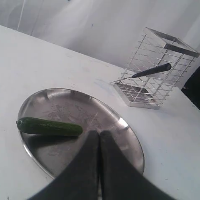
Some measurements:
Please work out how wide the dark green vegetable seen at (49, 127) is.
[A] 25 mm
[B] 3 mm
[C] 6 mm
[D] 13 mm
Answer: A
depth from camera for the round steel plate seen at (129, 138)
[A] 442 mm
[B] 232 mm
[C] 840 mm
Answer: A
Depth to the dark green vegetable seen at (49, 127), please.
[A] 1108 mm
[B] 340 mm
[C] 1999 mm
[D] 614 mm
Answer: B
